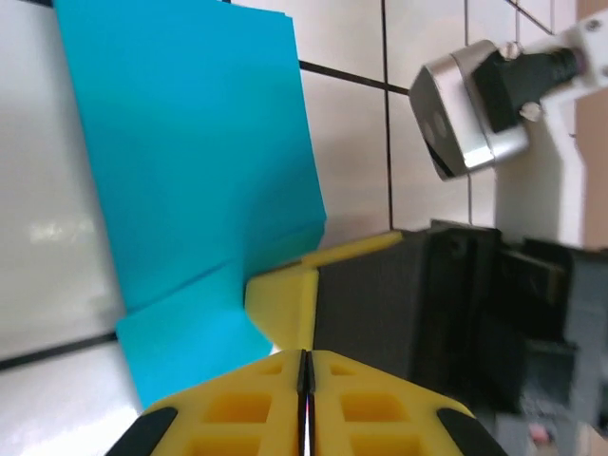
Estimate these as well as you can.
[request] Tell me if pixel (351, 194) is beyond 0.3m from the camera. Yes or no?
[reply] No
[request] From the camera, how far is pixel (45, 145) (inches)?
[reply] 4.2
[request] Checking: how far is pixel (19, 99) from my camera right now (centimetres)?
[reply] 10.1
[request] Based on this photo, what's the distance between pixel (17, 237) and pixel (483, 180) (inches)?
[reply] 11.6
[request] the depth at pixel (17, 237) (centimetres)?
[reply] 10.2
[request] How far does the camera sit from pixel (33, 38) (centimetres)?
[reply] 10.3
